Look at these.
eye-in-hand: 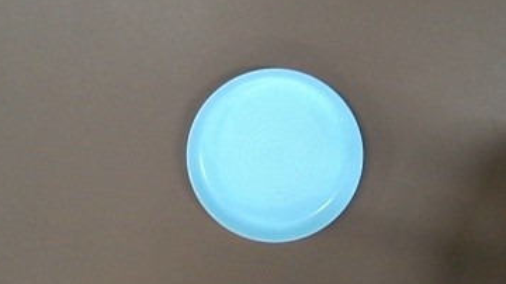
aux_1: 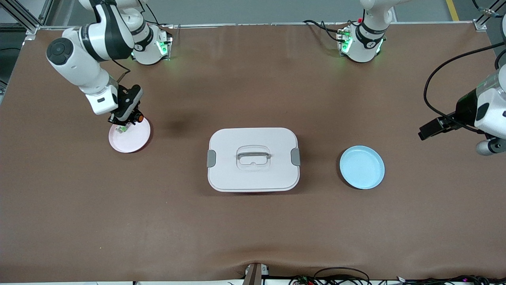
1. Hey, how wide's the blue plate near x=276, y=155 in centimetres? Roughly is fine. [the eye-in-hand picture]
19 centimetres
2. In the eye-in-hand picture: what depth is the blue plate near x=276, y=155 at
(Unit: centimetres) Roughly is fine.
59 centimetres
